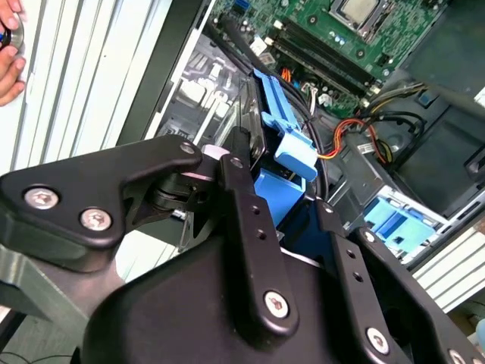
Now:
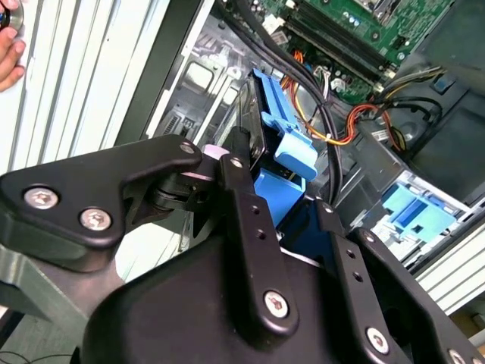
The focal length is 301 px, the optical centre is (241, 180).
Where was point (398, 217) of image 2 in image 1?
[379, 229]
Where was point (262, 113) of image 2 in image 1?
moved
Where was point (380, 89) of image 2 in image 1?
[366, 104]
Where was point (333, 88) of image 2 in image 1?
[321, 103]
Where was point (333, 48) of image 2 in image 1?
[320, 65]
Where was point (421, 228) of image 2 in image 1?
[402, 239]
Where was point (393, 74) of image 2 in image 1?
[378, 90]
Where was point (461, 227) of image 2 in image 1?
[440, 238]
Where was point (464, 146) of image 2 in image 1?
[445, 159]
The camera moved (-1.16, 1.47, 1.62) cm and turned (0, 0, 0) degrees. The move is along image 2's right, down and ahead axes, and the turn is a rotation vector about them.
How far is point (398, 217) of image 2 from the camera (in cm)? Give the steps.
In image 1: (379, 229)
Lens distortion: small
Without the rotation = (379, 229) rotated by (0, 0, 0) degrees = (379, 229)
Shift in x = 379 − 398 = -19 px
Pixels from centre = 379 − 241 = 138 px
Depth = (focal length × move right − pixels from centre × move ahead) ÷ shift = (301 × (-1.16) − 138 × 1.62) ÷ (-19) = (-349.16 − 223.56) ÷ (-19) = -572.72 ÷ (-19) = 30.1 cm
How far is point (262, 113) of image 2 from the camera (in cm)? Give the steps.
In image 1: it moved, so can't triangulate
Depth ≈ 16.3 cm
